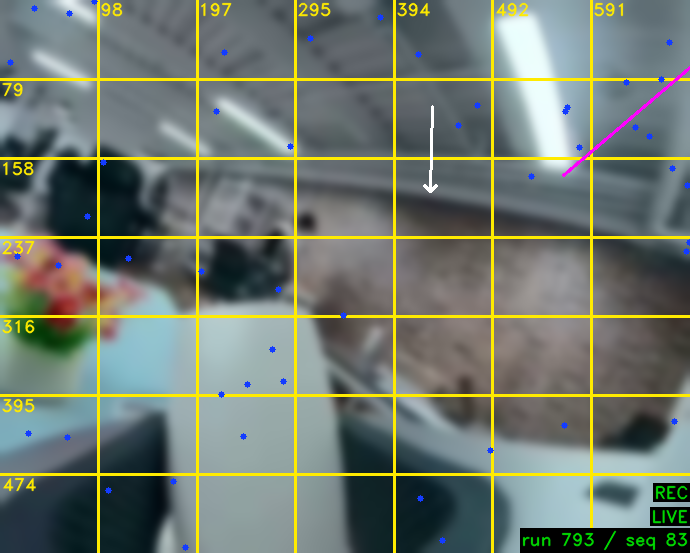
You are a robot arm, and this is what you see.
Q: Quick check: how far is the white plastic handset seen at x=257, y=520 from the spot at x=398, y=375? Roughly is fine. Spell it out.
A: One hundred seventy-nine centimetres
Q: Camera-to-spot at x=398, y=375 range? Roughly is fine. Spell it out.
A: One hundred seventy-six centimetres
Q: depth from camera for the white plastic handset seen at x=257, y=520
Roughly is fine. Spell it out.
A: Seven centimetres
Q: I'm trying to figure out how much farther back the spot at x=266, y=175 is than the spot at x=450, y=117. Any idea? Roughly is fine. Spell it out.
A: Two hundred sixty-eight centimetres
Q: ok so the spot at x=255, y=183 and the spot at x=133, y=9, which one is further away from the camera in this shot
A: The spot at x=255, y=183
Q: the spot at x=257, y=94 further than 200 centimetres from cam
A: Yes
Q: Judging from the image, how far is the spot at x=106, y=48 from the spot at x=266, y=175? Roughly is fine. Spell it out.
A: Three hundred thirty centimetres
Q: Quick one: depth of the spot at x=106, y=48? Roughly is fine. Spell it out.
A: Three hundred centimetres
